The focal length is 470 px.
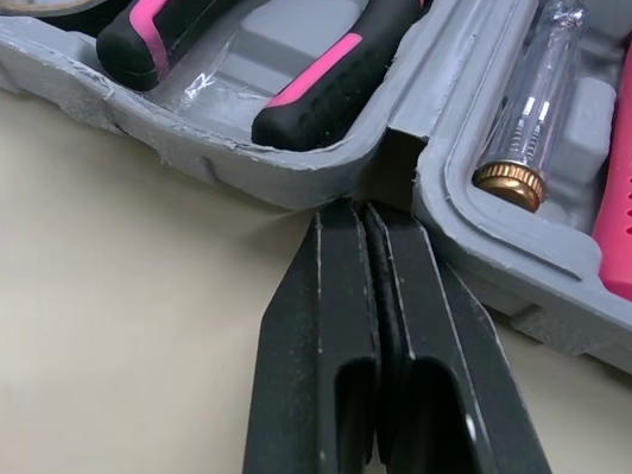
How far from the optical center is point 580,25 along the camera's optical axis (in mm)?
115

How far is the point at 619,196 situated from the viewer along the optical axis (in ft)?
0.297

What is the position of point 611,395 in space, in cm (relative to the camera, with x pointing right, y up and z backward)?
(6.0, -3.2, -9.1)

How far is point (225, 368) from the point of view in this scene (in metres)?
0.088

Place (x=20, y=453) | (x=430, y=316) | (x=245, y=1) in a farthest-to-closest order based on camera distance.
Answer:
(x=245, y=1), (x=20, y=453), (x=430, y=316)

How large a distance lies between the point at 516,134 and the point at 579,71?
0.165 ft

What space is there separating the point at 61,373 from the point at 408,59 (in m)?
0.090

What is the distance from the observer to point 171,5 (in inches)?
3.74

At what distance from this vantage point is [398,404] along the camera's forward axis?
0.195ft

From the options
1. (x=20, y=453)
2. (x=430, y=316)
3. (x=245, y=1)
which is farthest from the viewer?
(x=245, y=1)

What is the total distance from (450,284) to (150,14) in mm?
77

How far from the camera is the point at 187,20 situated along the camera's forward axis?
101 millimetres

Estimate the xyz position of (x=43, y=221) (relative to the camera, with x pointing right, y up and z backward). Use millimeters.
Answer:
(-60, 3, -102)

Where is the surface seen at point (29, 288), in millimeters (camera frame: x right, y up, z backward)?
(-60, -11, -97)

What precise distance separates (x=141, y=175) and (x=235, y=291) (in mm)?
36

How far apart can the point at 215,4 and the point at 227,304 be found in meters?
0.070

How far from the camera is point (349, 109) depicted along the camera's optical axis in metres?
0.092

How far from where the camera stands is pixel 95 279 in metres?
0.096

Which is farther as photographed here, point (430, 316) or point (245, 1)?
point (245, 1)

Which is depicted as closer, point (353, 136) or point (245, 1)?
point (353, 136)

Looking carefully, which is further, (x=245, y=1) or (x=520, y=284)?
(x=245, y=1)

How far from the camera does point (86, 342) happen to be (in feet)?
0.301
